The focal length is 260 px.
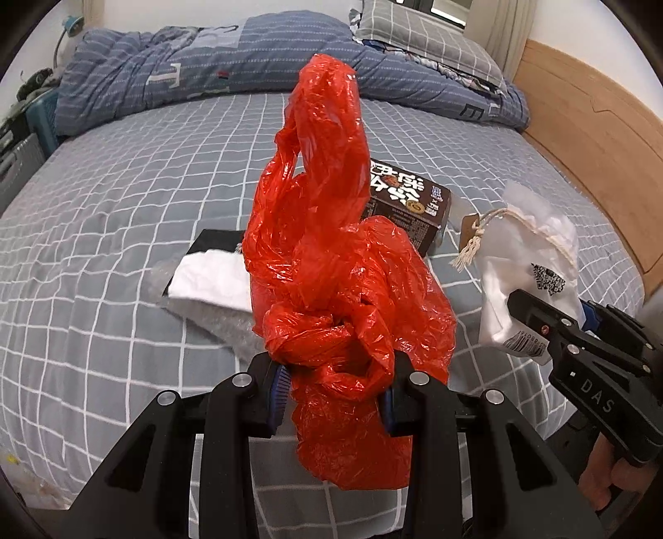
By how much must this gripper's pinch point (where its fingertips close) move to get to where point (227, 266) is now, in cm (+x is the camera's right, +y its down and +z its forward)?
(-7.4, -3.9, 4.6)

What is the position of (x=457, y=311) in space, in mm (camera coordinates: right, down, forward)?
(125, 39, 223)

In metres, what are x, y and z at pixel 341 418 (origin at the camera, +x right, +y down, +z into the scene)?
(0.005, 0.058, 0.089)

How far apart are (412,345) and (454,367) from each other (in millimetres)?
125

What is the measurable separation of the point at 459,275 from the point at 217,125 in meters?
0.561

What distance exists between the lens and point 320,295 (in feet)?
0.280

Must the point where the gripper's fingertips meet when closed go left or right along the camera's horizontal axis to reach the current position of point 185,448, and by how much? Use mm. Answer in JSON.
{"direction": "left", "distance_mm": 43}

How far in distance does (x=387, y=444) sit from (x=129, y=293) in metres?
0.244

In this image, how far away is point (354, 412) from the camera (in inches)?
3.46

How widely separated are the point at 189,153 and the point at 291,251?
1.361 feet

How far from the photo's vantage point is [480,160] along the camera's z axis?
50.5 cm

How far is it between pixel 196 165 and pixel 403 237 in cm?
36.8

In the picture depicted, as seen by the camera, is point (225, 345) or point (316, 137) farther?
point (225, 345)

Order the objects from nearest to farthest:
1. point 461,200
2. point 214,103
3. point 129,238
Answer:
1. point 129,238
2. point 461,200
3. point 214,103

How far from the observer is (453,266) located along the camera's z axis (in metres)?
0.262

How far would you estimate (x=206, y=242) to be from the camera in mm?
220

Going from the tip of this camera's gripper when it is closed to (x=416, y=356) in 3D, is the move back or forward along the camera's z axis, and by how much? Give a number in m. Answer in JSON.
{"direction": "back", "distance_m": 0.032}

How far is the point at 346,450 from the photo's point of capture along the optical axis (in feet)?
0.302

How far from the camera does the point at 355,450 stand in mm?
92

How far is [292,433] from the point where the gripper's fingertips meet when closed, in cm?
7.9

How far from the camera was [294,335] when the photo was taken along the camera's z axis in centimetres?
8.4

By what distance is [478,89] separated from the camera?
2.258 feet

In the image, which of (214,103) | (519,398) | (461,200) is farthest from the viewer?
(214,103)

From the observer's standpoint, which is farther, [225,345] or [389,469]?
[225,345]

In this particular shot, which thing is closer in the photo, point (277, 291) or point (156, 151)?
point (277, 291)

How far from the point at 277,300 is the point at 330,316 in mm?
21

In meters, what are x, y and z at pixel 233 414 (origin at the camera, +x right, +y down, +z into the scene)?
(-0.027, 0.040, 0.060)
